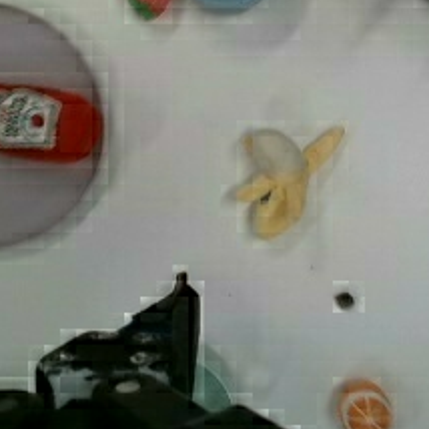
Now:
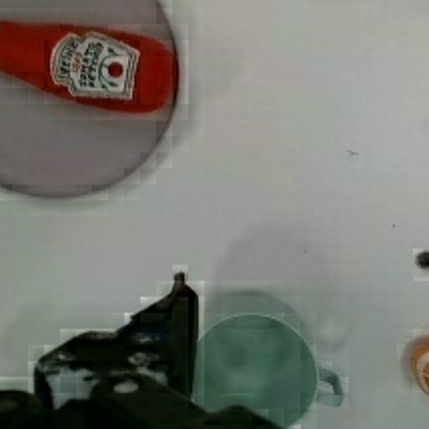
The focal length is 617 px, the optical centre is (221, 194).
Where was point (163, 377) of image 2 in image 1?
on the gripper
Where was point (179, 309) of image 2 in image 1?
on the gripper
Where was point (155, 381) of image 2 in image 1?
on the gripper
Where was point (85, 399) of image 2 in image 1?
on the gripper
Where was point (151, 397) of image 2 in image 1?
on the gripper
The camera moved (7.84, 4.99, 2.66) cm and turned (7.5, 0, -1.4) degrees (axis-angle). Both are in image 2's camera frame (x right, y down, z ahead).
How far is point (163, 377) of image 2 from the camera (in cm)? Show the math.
Match in image 1: it moves with the camera, so can't triangulate
Depth ≈ 10.9 cm
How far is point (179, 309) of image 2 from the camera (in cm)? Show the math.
Match in image 1: it moves with the camera, so can't triangulate
Depth ≈ 13.9 cm
